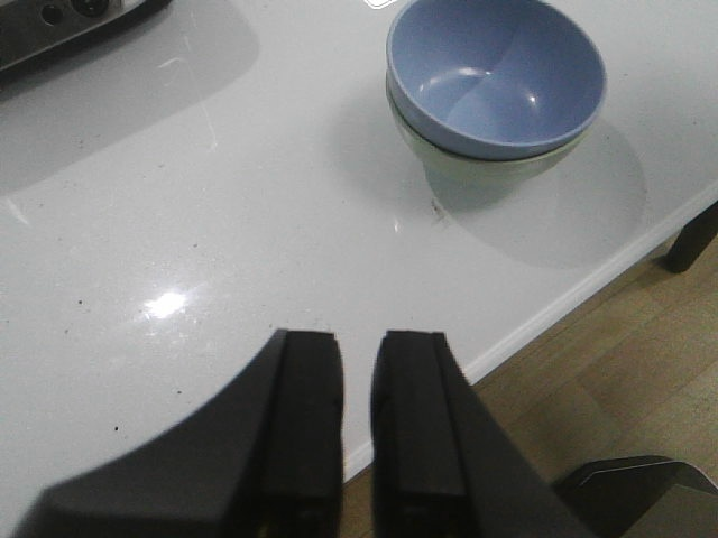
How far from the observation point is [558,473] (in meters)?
1.003

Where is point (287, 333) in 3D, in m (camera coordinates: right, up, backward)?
(-0.015, -0.018, -0.111)

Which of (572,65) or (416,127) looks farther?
(572,65)

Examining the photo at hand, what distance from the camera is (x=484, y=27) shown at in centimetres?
37.8

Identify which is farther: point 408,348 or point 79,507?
point 408,348

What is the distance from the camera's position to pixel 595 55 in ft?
1.118

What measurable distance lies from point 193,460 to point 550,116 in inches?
13.91

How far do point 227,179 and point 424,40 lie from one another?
0.546 feet

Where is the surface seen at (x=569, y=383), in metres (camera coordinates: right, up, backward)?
(0.410, -0.274, -1.083)

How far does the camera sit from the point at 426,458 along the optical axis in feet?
0.252

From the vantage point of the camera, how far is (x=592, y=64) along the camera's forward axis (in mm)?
342

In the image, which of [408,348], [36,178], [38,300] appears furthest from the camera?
[36,178]

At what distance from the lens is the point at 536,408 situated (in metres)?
1.065

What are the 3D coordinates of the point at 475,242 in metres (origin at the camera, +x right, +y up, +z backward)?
(0.074, 0.001, -0.353)

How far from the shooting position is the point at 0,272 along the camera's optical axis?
36.6cm

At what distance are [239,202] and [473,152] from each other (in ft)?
0.546

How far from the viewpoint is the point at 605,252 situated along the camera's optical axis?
344 millimetres

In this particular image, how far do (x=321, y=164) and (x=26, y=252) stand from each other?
0.680 ft

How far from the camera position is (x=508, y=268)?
343 millimetres

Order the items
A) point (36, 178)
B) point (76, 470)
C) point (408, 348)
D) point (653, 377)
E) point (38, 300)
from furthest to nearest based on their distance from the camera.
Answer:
point (653, 377)
point (36, 178)
point (38, 300)
point (76, 470)
point (408, 348)

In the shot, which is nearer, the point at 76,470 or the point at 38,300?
the point at 76,470

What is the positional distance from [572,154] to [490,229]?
0.086 m

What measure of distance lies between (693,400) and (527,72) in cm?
94.3
